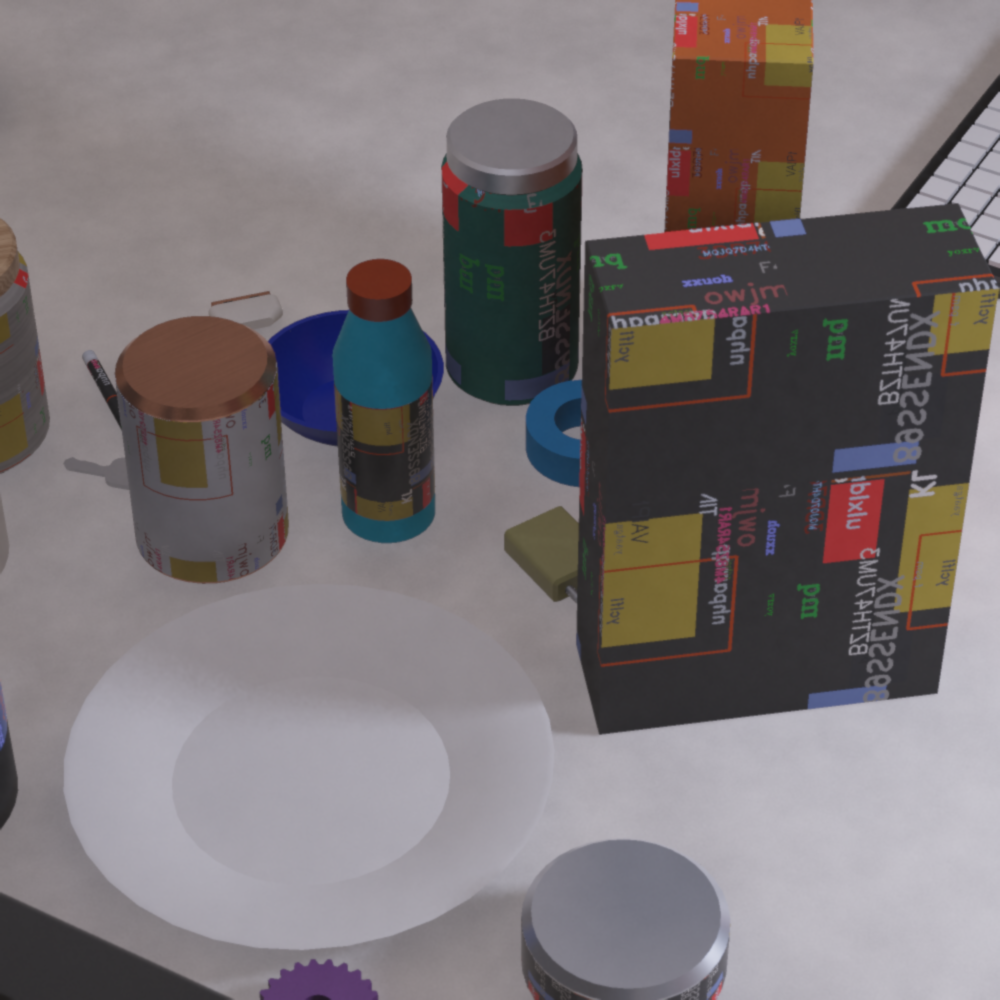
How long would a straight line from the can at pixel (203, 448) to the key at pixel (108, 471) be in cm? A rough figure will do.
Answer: Approximately 13 cm.
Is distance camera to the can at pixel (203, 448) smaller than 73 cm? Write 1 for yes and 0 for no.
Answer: 0
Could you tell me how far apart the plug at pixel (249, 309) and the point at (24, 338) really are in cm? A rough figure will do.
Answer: Straight line: 16 cm.
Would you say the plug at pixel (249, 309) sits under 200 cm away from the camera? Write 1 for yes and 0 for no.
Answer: 1
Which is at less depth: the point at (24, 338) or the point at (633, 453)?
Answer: the point at (633, 453)
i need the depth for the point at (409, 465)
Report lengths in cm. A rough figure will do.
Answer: I'd estimate 130 cm.
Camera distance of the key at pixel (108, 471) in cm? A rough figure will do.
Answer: Roughly 136 cm from the viewpoint.
